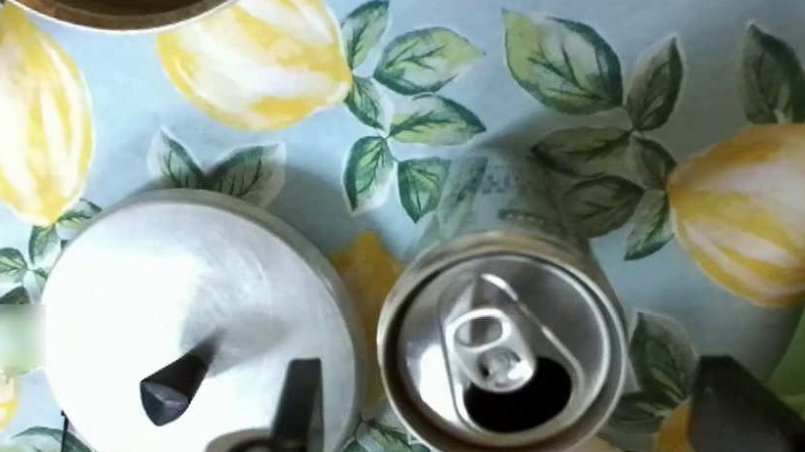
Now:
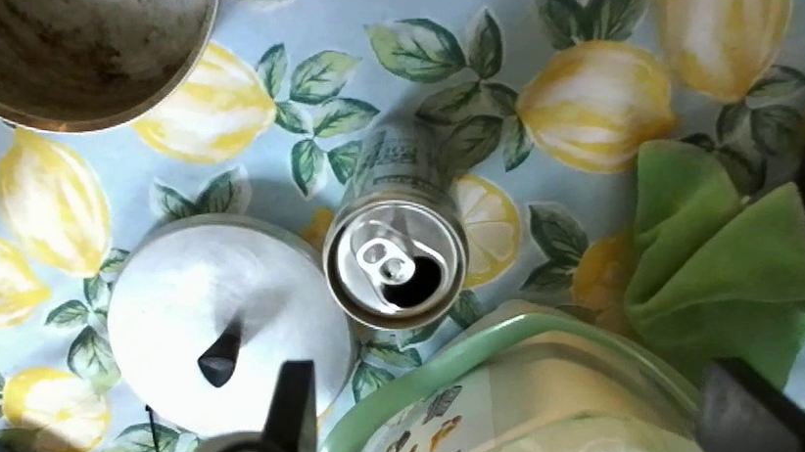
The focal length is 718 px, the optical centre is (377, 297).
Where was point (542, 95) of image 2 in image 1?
[708, 175]
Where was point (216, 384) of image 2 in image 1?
[157, 420]
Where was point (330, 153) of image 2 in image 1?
[402, 164]
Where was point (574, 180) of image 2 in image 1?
[710, 298]
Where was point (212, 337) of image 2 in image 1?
[171, 354]
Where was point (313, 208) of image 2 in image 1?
[358, 228]
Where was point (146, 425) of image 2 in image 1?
[57, 431]
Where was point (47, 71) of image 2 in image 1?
out of view
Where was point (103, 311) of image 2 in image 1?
[44, 274]
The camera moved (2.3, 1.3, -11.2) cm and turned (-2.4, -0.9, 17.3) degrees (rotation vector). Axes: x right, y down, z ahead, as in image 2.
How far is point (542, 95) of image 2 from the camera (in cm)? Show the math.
Same point in image 1: (708, 175)
Lens distortion: small
With the camera's turn undone = (708, 175) rotated by (2.4, 0.9, -17.3) degrees = (668, 47)
Disparity in x = 668 - 542 = 126 px
Pixels from centre = 668 - 377 = 291 px
Depth = (focal length × move right - pixels from centre × move ahead) / disparity = (718 × 2.3 - 291 × (-11.2)) / 126 = (1651.4 - (-3259.2)) / 126 = 4910.6 / 126 = 39.0 cm
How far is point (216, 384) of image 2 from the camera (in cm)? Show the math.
Same point in image 1: (157, 420)
Lens distortion: small
With the camera's turn undone = (157, 420) rotated by (2.4, 0.9, -17.3) degrees = (212, 447)
Disparity in y = 447 - 384 = 63 px
Pixels from centre = 447 - 297 = 150 px
Depth = (focal length × move down - pixels from centre × move ahead) / disparity = (718 × 1.3 - 150 × (-11.2)) / 63 = (933.4 - (-1680)) / 63 = 2613.4 / 63 = 41.5 cm
